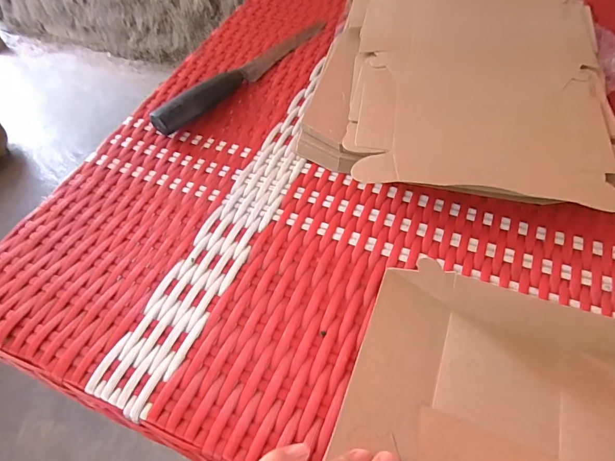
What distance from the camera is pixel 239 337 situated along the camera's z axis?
0.268 metres

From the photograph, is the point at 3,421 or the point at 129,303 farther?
the point at 3,421

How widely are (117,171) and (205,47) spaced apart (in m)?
0.203

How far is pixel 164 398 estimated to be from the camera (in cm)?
24.4

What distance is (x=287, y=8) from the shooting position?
0.523 metres

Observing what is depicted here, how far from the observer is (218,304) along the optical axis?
28.2 centimetres

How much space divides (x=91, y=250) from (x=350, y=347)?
21.2cm

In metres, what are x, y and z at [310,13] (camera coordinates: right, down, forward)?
(0.003, -0.277, 0.514)

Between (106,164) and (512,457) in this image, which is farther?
(106,164)

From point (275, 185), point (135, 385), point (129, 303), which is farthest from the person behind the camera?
point (275, 185)

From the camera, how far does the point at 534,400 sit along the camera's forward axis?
9.50 inches

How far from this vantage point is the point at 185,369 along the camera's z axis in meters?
0.255

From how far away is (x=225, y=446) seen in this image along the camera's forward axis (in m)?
0.228

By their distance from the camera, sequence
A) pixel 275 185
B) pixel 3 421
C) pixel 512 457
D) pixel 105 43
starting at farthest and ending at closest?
pixel 105 43 → pixel 3 421 → pixel 275 185 → pixel 512 457

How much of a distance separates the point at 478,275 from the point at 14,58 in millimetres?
2599

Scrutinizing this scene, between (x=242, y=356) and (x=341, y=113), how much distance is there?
0.223 meters

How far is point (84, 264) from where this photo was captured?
0.304 m

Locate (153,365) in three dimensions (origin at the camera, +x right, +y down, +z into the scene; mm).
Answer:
(-99, 86, 258)

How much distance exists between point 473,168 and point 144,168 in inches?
11.09

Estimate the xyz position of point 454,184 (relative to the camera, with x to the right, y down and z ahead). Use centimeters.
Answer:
(11.1, -3.4, 30.3)

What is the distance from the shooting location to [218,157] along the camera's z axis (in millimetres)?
369

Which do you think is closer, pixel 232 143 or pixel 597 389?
pixel 597 389

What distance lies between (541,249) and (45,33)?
2375 millimetres
